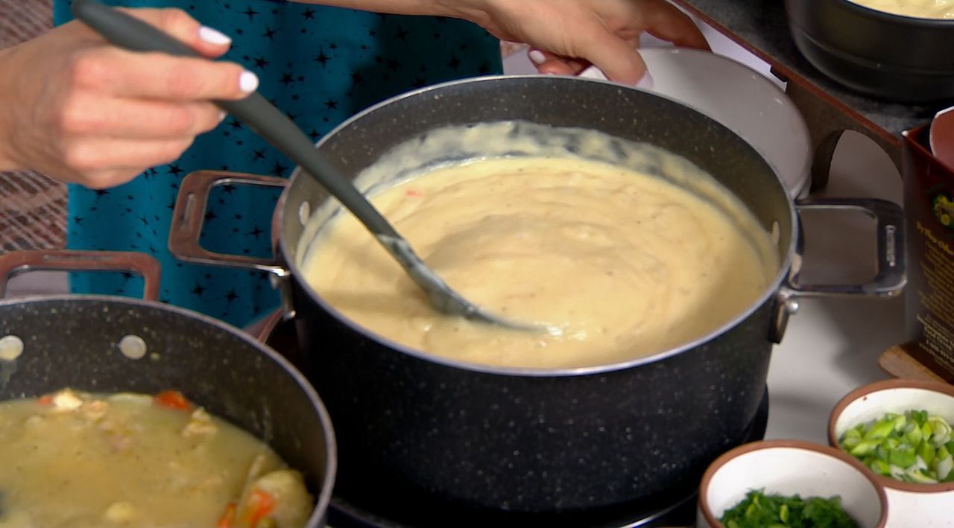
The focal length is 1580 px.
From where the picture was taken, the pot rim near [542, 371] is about 81.3 centimetres away.
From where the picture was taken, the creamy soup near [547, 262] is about 101.1 centimetres away.
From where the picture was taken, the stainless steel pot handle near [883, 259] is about 91.8 centimetres away.
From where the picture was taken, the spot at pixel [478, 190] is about 111.7 centimetres away.
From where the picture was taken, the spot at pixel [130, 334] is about 88.0 centimetres away.
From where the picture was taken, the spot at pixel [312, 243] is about 105.1 centimetres away.
